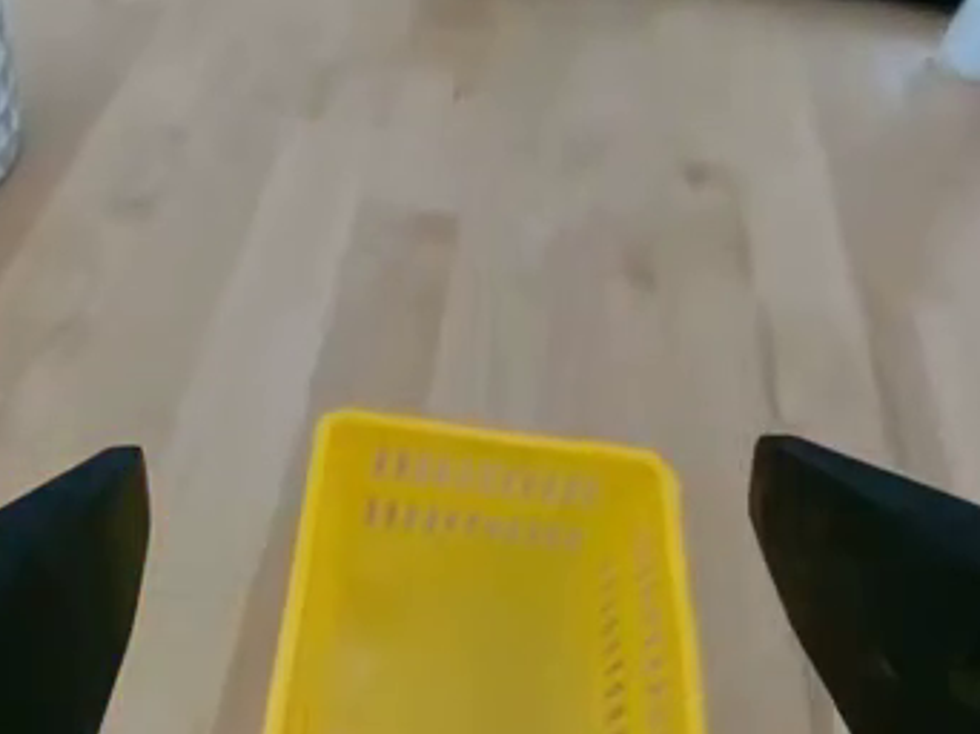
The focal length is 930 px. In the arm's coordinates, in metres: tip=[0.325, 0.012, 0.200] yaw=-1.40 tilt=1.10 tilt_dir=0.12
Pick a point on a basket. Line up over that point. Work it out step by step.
Basket: pixel (482, 615)
Spot straight below the gripper: below the picture
Offset right in the picture ~ 0.052 m
Offset up in the picture ~ 0.078 m
Picture right, in the arm's axes = (cos(yaw), sin(yaw)) = (cos(-1.40), sin(-1.40)) = (0.170, -0.985)
Picture up, in the arm's axes = (-sin(yaw), cos(yaw)) = (0.985, 0.170)
Move = offset right * picture right + offset up * picture up = 0.052 * (0.170, -0.985) + 0.078 * (0.985, 0.170) = (0.086, -0.038) m
New position = tip + move = (0.325, 0.012) + (0.086, -0.038) = (0.411, -0.026) m
Length of the move = sqrt(0.086**2 + (-0.038)**2) = 0.094 m
Already lined up (within 0.02 m)? 0.094 >= 0.02, so no
